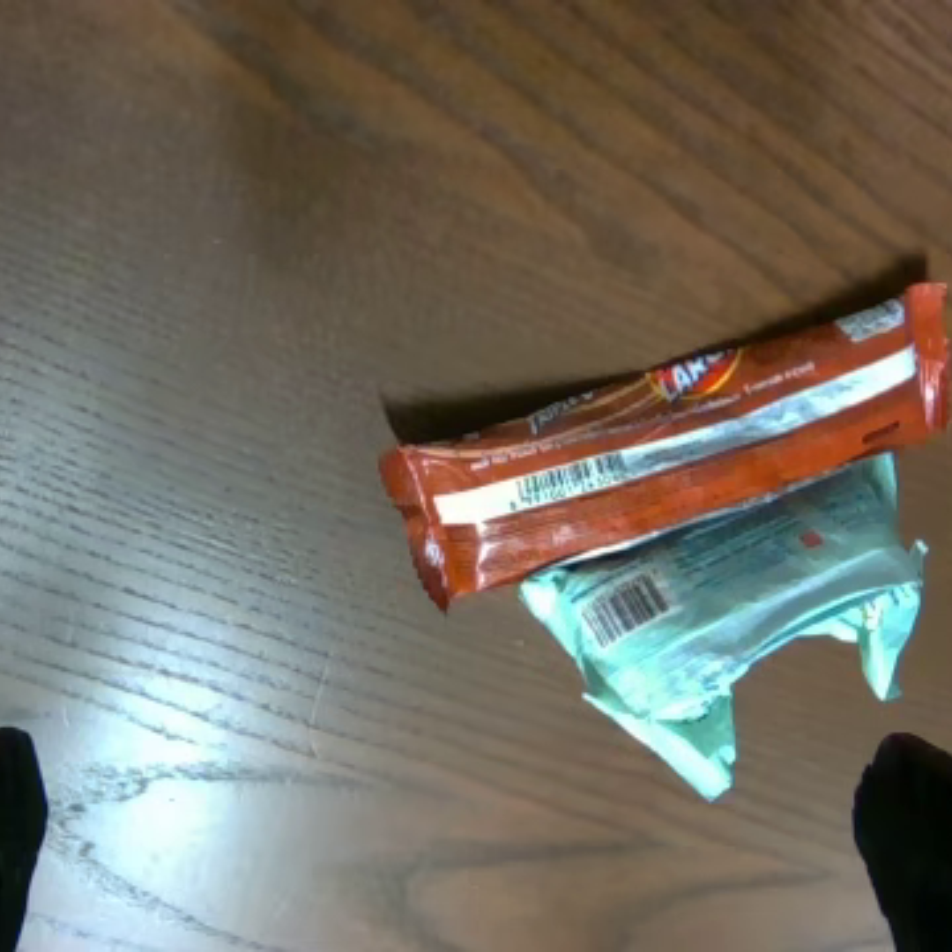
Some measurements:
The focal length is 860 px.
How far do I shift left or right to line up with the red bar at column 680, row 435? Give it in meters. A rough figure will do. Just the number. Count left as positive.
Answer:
-0.07
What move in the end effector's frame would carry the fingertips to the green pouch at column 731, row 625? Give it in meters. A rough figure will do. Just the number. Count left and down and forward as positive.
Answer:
[-0.08, 0.07, 0.13]
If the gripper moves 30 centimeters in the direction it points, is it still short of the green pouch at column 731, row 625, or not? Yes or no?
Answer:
No.
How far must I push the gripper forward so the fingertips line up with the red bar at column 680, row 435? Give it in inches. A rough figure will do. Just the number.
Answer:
6
